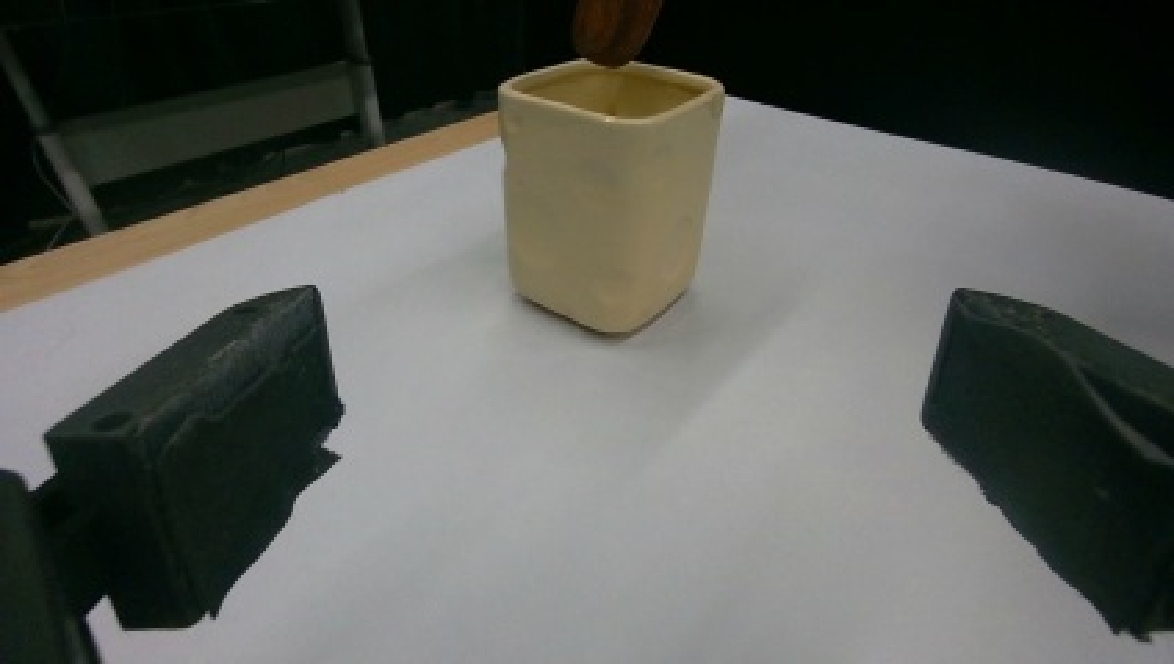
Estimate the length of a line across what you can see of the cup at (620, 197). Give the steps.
True span: about 9.6 cm
Endpoints: (506, 192), (708, 201)
Span in pixels = sqrt((708 - 506)^2 + (201 - 192)^2) = 202 px
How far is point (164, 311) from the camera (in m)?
0.305
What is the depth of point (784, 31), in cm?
78.0
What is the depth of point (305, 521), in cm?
20.8
